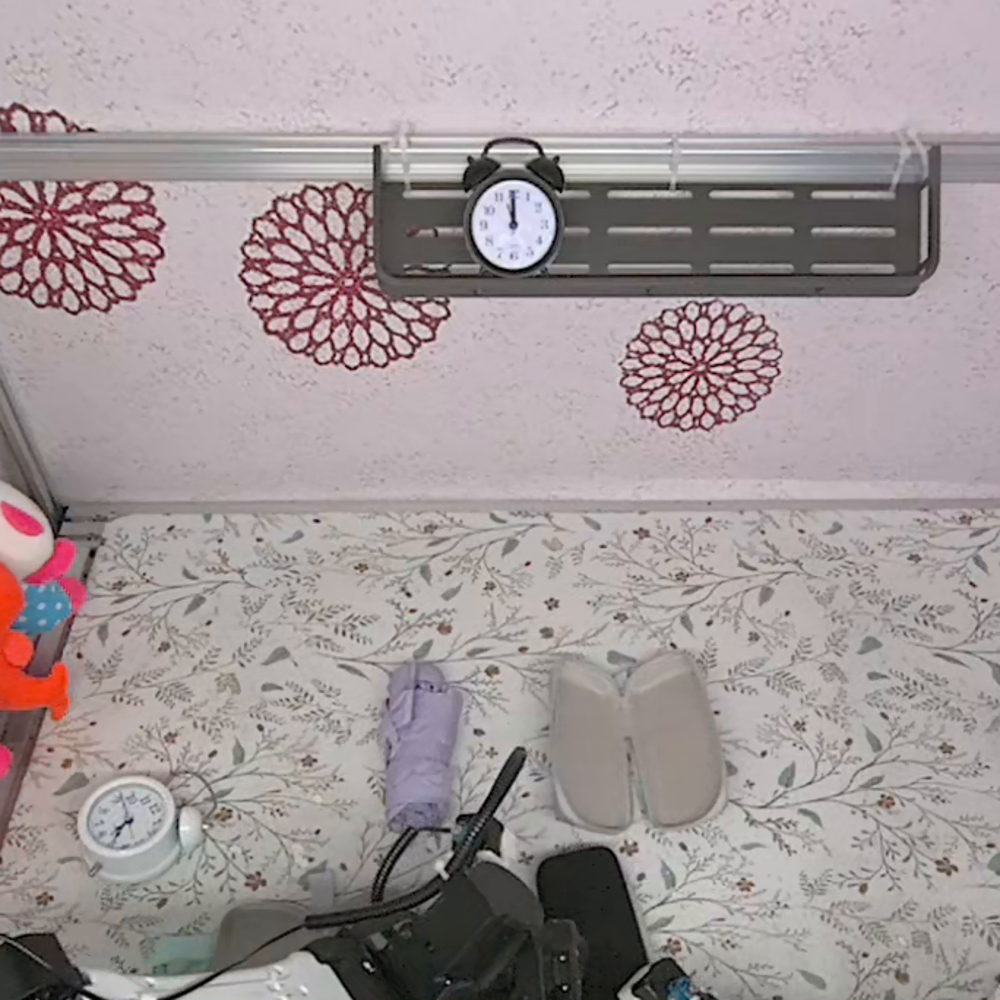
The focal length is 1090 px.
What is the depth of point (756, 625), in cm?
114.4
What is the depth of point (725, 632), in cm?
113.3
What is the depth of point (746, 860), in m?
0.97
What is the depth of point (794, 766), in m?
1.03
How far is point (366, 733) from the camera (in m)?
1.05
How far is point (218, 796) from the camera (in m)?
1.00
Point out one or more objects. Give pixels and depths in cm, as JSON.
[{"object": "white alarm clock", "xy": [132, 829], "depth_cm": 94.7}]
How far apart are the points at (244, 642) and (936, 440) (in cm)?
79.8
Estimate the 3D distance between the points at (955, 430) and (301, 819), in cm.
82.6
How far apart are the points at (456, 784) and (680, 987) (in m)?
0.34
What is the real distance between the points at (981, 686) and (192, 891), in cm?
78.0
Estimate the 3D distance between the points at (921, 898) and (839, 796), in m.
0.11
